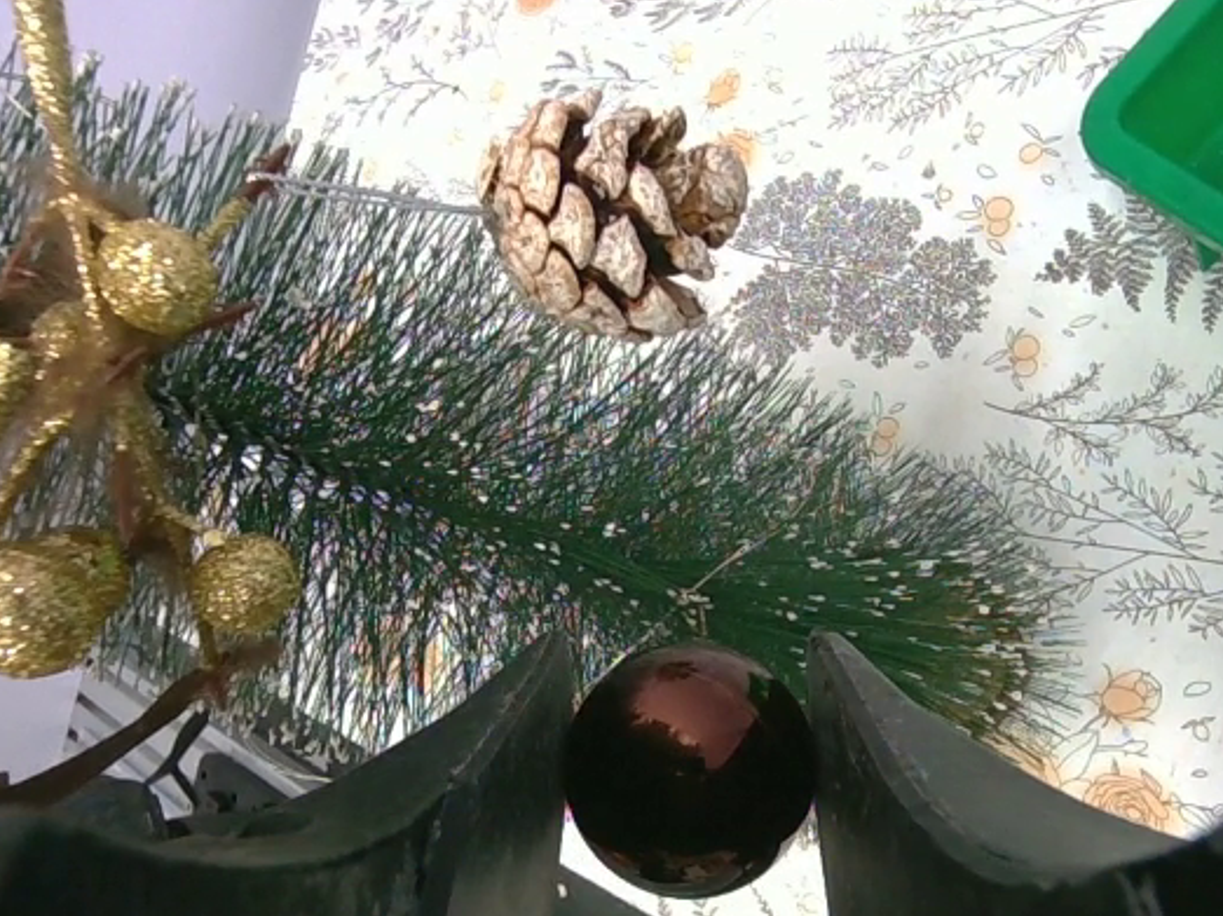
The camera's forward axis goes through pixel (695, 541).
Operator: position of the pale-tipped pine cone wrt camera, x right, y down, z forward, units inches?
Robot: [-0.5, -1.9, 5.3]
